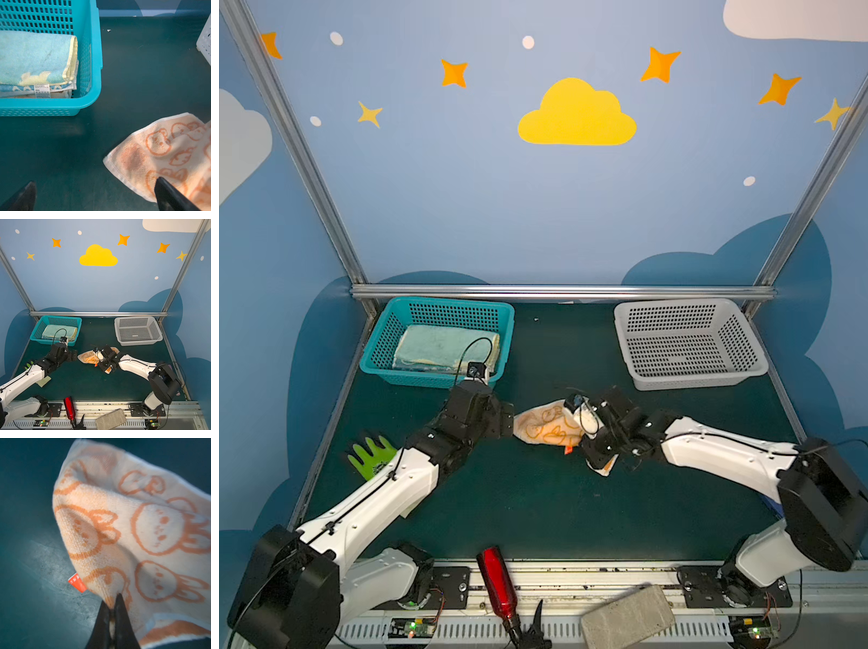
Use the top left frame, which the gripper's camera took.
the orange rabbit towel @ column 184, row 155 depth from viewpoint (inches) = 8.9
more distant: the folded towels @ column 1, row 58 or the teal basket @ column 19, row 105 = folded towels
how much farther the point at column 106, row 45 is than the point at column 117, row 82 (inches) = 2.0
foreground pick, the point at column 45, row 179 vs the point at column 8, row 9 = point at column 45, row 179
